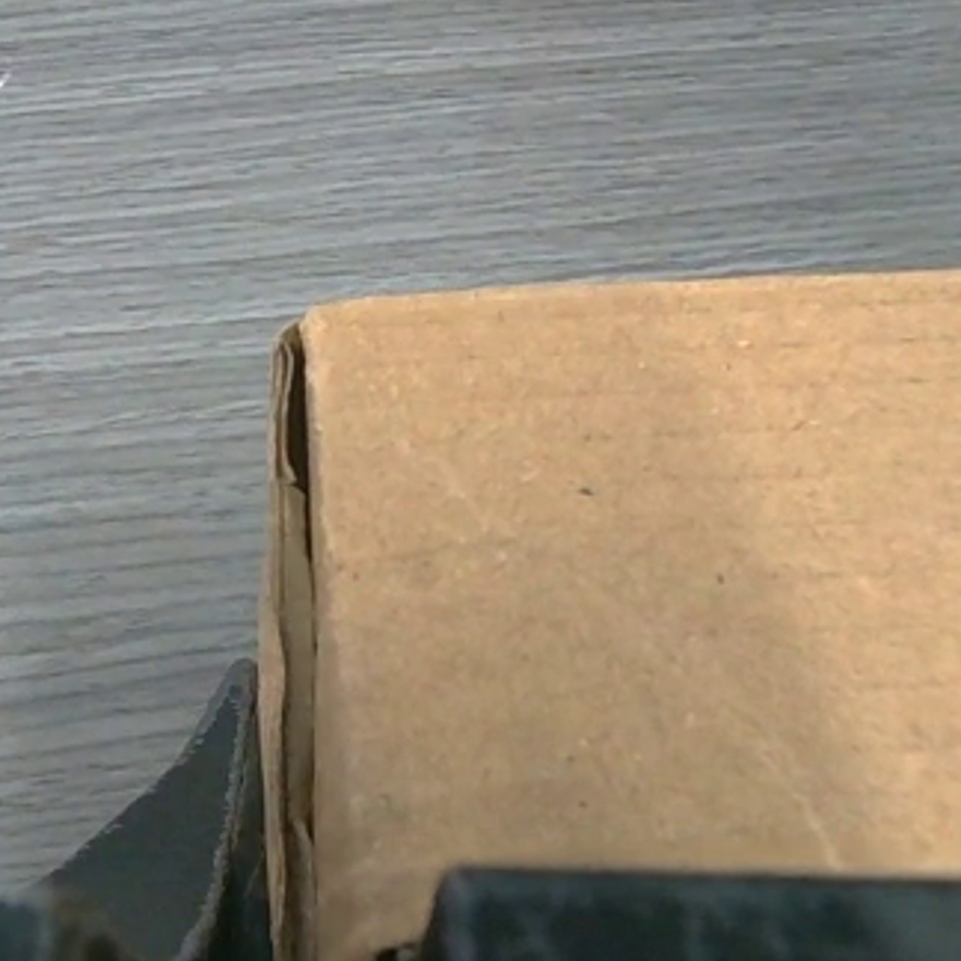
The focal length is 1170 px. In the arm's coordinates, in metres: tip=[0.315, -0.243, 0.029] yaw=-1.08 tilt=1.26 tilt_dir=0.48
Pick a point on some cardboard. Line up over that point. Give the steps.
Cardboard: at (888, 573)
Going straight down, the gripper lands at: (314, 709)
Gap right in the picture ≈ 0.034 m
Gap up in the picture ≈ -0.013 m (as if seen from straight overhead; perspective puts the point's pixel above the landing spot)
Picture right, in the arm's axes = (cos(yaw), sin(yaw)) = (cos(-1.08), sin(-1.08)) = (0.471, -0.882)
Picture up, in the arm's axes = (-sin(yaw), cos(yaw)) = (0.882, 0.471)
Move = gap right × picture right + gap up × picture up = 0.034 × (0.471, -0.882) + (-0.013) × (0.882, 0.471) = (0.005, -0.036) m
New position = tip + move = (0.315, -0.243) + (0.005, -0.036) = (0.320, -0.279) m
Distance to move = √(0.005² + (-0.036)²) = 0.036 m
Already lined up (within 0.02 m)? 0.036 ≥ 0.02, so no
